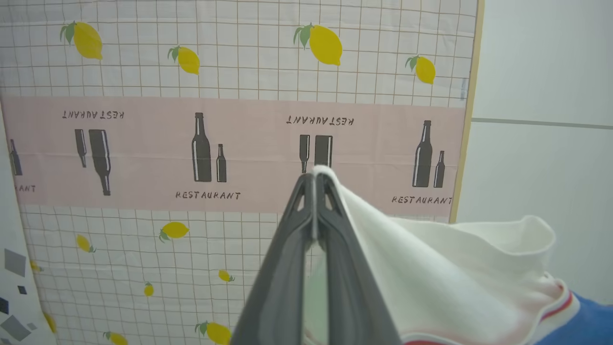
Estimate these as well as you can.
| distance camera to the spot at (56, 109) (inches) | 22.7 |
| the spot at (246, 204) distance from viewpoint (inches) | 25.4 |
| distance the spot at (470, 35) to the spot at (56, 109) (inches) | 43.1 |
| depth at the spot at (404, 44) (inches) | 23.2 |
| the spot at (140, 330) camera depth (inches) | 28.4 |
